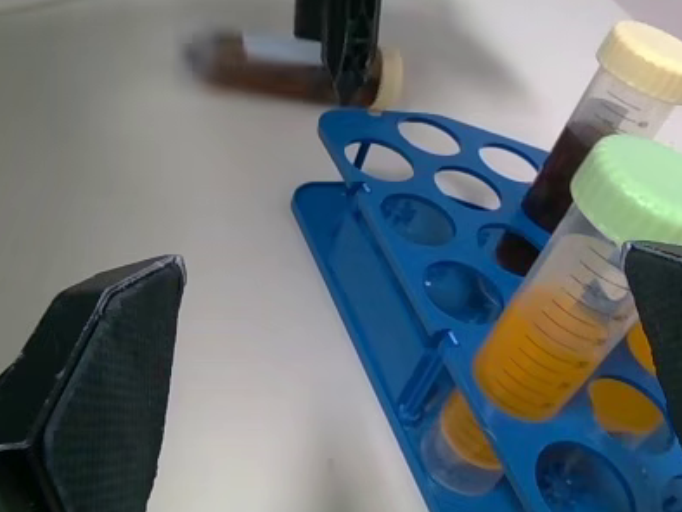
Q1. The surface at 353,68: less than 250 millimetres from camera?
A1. No.

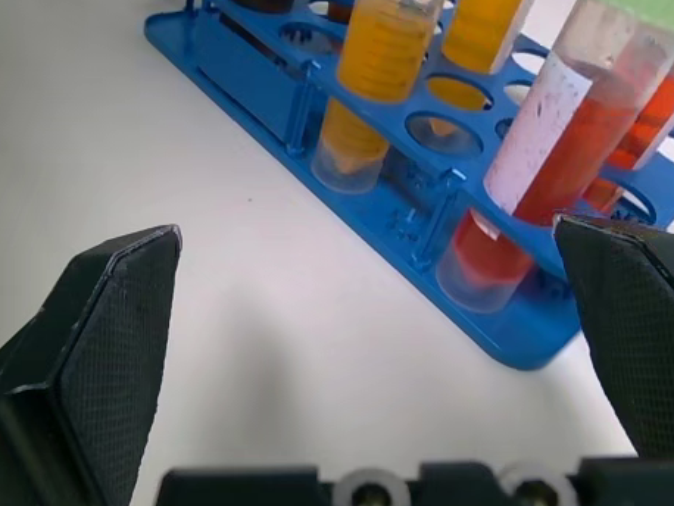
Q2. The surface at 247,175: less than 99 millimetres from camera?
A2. No.

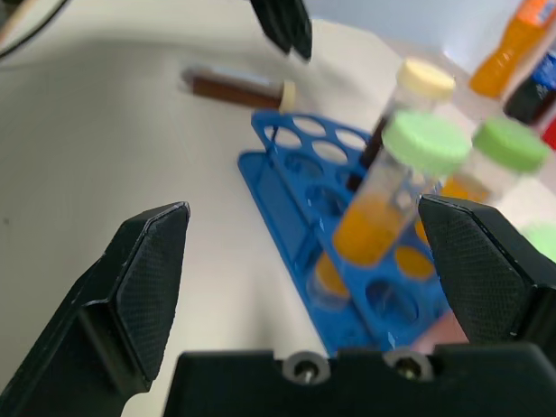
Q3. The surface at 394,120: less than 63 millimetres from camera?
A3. No.

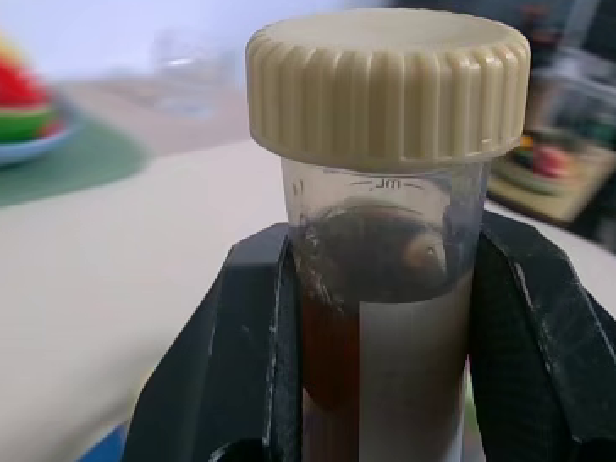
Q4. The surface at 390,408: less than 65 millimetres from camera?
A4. No.

